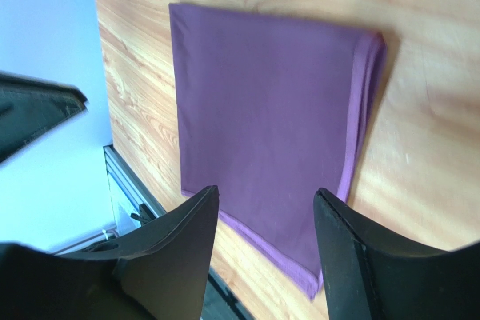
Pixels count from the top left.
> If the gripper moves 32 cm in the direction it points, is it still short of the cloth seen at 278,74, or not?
Nope
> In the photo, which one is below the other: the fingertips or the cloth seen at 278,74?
The fingertips
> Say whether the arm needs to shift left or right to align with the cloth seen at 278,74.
Right
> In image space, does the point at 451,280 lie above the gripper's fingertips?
Nope
